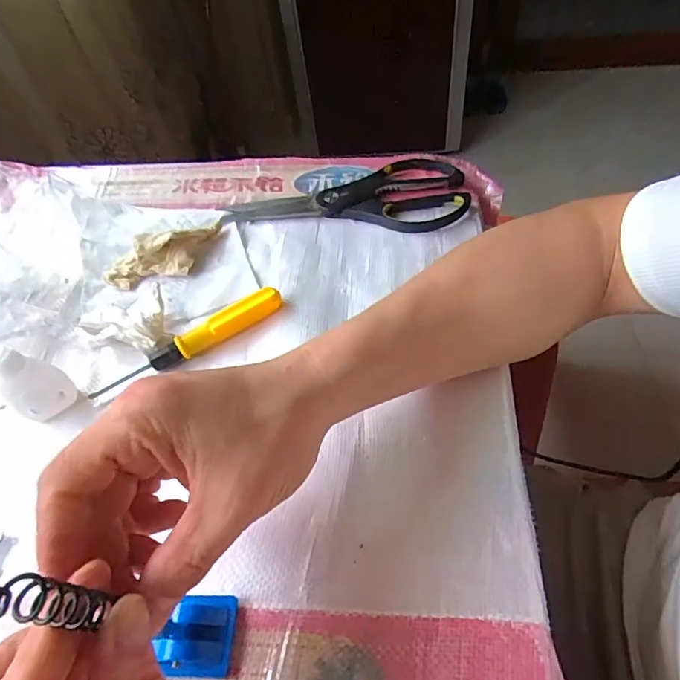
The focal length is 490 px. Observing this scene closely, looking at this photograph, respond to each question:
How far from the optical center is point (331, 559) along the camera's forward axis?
26.6 centimetres

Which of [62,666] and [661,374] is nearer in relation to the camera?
[62,666]

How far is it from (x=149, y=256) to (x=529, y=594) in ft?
1.161

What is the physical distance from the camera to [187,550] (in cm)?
19.4

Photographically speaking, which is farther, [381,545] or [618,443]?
[618,443]

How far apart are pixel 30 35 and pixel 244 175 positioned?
3.165ft

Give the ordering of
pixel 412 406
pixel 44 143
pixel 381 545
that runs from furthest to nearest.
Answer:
pixel 44 143, pixel 412 406, pixel 381 545

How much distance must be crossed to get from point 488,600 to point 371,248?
10.48 inches

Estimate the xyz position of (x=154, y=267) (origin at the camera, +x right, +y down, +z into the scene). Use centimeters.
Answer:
(-15.1, -6.0, 40.4)

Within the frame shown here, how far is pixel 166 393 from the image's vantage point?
198mm

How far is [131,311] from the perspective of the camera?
36.6cm

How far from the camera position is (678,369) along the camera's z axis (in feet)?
1.967

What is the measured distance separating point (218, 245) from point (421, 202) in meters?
0.182

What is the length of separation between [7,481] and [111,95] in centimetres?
126.0

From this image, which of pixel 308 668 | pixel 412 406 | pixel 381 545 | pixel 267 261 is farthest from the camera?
pixel 267 261

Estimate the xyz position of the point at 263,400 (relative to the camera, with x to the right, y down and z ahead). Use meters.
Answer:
(-0.033, 0.026, 0.214)

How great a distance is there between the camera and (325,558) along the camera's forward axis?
26.6 cm

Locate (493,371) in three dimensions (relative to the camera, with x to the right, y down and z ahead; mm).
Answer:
(98, 19, 309)

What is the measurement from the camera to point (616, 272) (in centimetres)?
30.5

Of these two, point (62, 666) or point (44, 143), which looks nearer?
point (62, 666)

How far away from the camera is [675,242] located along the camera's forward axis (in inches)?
10.27

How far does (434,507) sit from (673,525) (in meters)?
0.243

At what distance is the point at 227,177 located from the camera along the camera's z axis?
0.488 meters
